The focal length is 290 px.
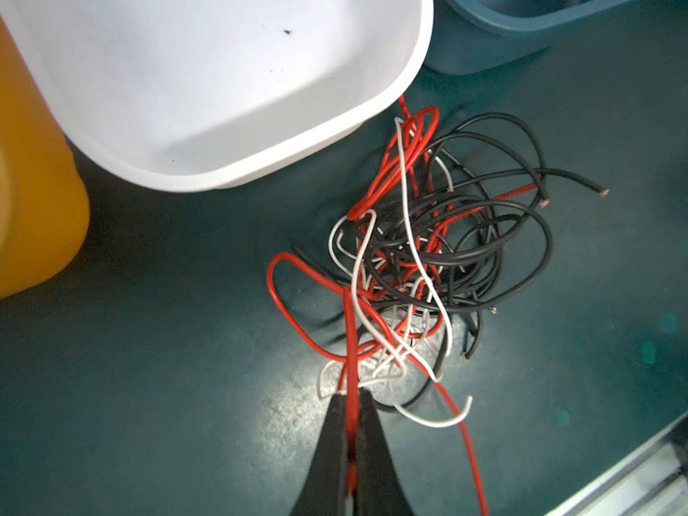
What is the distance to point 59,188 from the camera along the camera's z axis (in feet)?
0.452

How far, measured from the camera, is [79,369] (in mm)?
174

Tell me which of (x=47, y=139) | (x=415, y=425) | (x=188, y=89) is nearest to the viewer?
(x=47, y=139)

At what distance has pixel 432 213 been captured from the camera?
0.166 m

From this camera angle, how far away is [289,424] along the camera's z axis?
0.630 feet

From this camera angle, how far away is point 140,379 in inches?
7.05

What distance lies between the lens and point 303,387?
0.192m

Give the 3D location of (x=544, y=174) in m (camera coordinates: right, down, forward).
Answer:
(0.135, -0.053, 0.192)

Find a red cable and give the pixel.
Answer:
(350, 340)

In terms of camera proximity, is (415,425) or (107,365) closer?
(107,365)

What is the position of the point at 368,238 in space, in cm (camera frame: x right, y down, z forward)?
(1.3, -1.0, 15.5)

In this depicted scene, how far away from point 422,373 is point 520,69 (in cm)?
21.4

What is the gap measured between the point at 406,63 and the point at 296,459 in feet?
0.734

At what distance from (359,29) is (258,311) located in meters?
0.177

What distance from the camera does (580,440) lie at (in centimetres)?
22.1

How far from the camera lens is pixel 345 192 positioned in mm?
191

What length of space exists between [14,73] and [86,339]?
0.131 metres

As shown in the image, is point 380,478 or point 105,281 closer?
point 380,478
